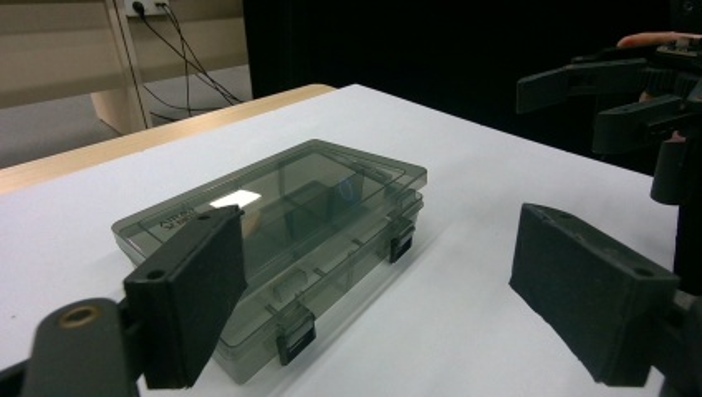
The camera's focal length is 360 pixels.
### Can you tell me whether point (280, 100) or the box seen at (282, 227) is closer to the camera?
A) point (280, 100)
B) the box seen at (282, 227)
B

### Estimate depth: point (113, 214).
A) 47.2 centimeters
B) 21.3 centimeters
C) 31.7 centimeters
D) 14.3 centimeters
C

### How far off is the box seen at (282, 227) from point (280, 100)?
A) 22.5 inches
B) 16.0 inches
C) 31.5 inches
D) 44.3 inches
B

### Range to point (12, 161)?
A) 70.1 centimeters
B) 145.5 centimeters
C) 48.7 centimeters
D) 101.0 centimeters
B

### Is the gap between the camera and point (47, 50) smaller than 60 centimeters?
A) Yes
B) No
B

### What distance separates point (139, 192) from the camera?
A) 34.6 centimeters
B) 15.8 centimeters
A

